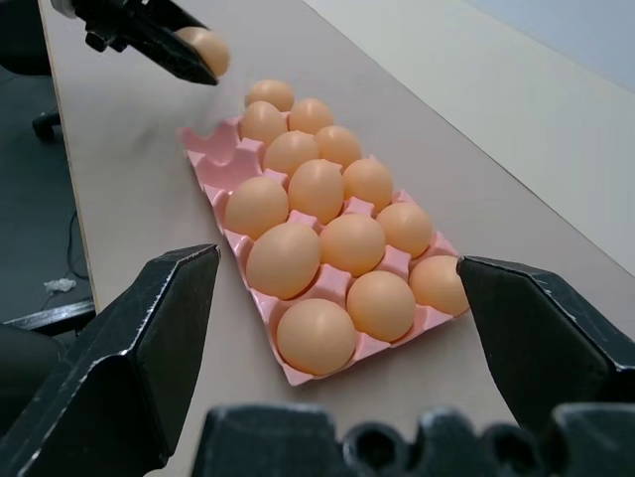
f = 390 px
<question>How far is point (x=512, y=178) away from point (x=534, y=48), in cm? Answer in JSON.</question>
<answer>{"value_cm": 42.7}</answer>
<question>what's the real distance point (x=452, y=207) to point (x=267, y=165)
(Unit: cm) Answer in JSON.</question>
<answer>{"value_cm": 16.5}</answer>
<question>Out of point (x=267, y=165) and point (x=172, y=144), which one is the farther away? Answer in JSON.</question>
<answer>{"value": "point (x=172, y=144)"}</answer>
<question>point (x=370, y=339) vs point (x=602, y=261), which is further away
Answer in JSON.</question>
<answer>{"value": "point (x=602, y=261)"}</answer>
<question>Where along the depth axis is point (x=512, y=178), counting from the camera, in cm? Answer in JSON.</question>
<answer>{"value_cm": 38.1}</answer>
